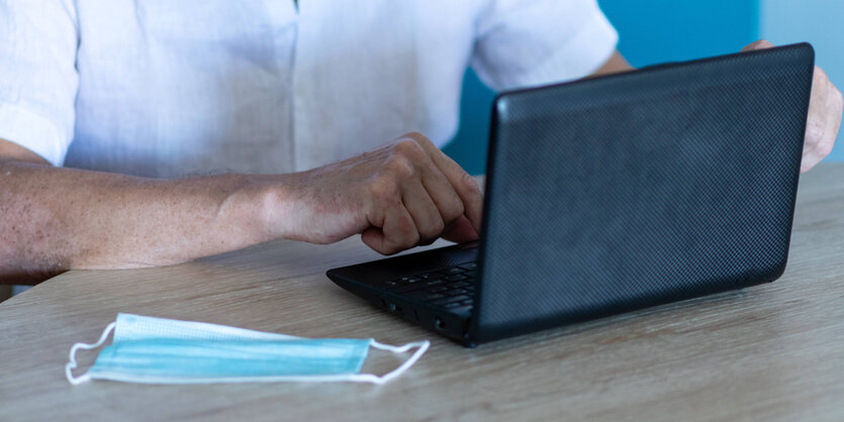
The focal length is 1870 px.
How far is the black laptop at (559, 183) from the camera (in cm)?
118.3
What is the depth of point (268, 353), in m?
1.20
